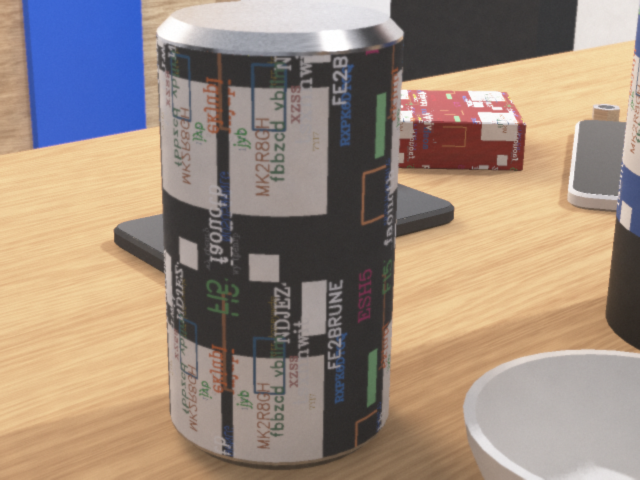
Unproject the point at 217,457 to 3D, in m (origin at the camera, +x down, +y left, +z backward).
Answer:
(0.061, 0.029, -0.310)

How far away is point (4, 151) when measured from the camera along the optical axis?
8.620ft

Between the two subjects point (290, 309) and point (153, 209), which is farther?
point (153, 209)

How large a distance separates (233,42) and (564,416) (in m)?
0.14

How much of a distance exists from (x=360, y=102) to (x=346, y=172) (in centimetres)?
1.8

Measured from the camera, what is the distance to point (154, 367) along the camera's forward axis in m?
0.37

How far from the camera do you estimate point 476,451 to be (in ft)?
0.89

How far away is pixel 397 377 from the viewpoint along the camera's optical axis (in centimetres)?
36.4

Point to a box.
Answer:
(460, 131)

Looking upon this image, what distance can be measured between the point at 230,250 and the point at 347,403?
56mm

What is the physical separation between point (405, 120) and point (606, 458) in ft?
1.02

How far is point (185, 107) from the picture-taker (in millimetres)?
280

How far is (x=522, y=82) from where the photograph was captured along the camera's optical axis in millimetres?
820

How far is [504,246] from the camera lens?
48.4 cm

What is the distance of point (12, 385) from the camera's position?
1.164 feet

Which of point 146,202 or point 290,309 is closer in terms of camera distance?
point 290,309

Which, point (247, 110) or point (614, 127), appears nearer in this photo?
point (247, 110)

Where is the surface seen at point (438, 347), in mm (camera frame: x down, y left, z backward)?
(38, -41, -386)
